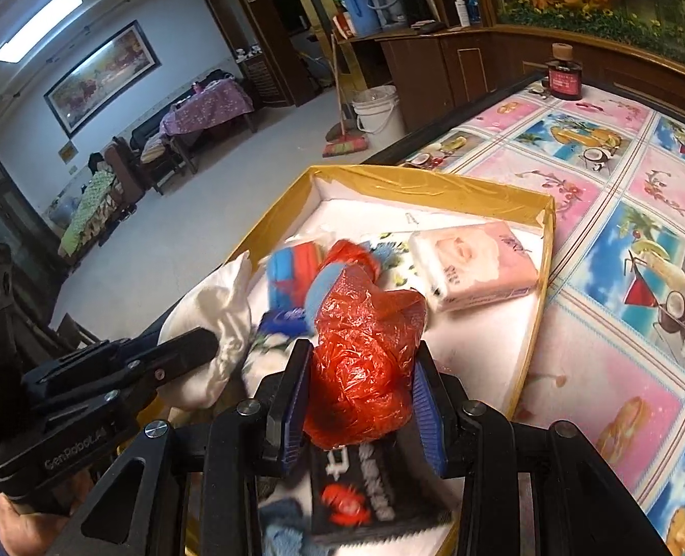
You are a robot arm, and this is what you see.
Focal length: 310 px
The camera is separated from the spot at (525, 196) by 197 mm.
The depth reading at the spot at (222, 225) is 2096 mm.
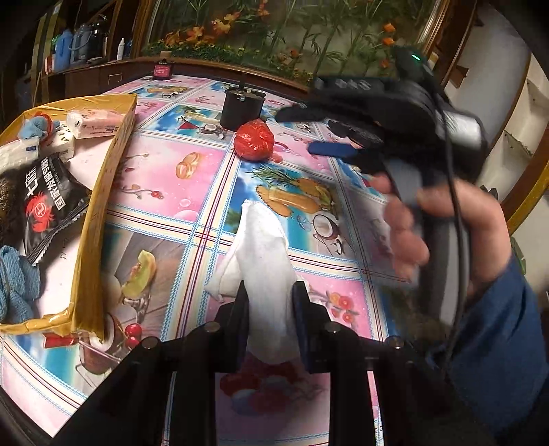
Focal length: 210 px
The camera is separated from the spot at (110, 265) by 111 mm.
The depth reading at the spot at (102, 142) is 177 mm.
